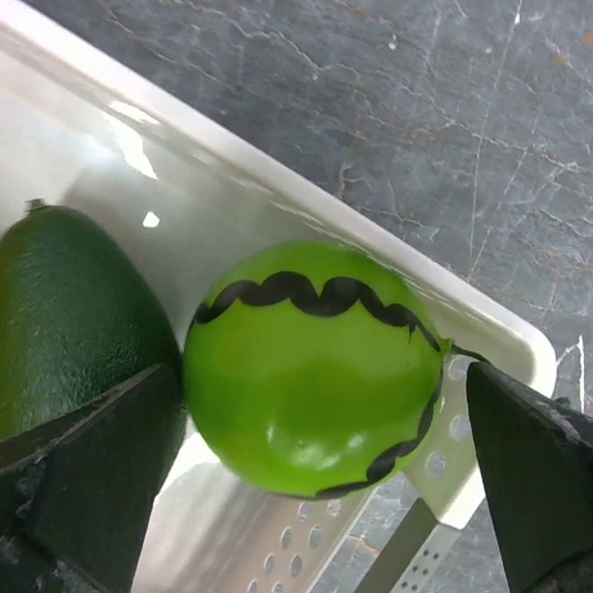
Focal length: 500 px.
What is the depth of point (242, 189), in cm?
18.6
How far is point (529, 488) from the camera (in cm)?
10.2
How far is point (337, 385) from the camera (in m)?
0.128
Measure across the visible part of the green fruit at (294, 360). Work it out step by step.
Physical size ≈ 7.3 cm
Edge pixels: (201, 306), (423, 436)
Size in pixels = sqrt((423 - 201)^2 + (436 - 306)^2) = 257 px
